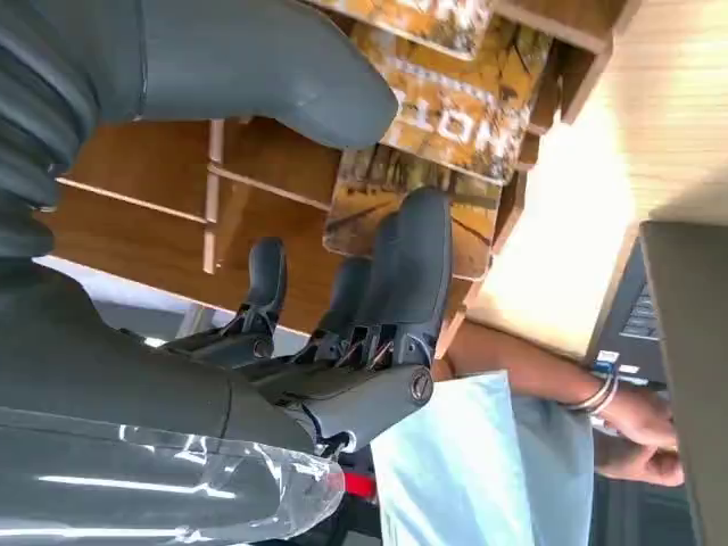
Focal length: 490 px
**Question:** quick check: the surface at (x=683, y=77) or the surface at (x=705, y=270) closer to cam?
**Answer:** surface at (x=683, y=77)

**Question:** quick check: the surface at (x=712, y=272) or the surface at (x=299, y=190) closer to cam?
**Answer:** surface at (x=299, y=190)

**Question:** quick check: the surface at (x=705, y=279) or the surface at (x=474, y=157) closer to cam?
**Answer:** surface at (x=474, y=157)

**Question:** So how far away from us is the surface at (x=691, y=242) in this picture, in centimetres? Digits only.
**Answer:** 27.0

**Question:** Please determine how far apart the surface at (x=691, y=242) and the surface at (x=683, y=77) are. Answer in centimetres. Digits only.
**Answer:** 10.4

